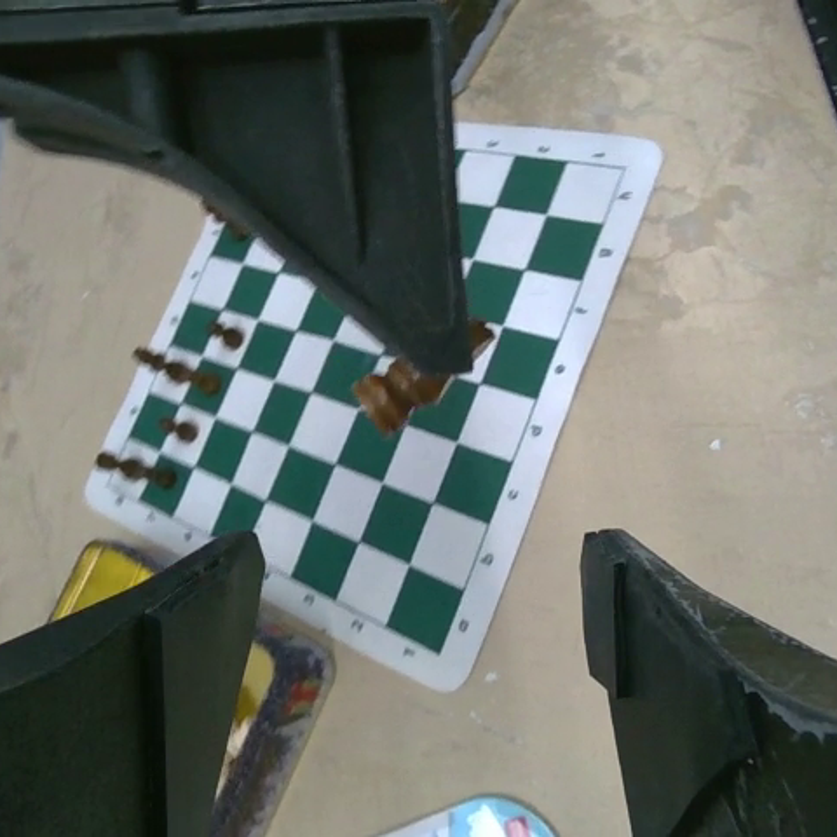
Depth to the board at x=389, y=515, please. Tell me briefly. -> Roughly 438 mm from the viewpoint.
Sideways distance, fingertips to the board at x=389, y=515? Tell me briefly. -> Should be 39 mm to the left.
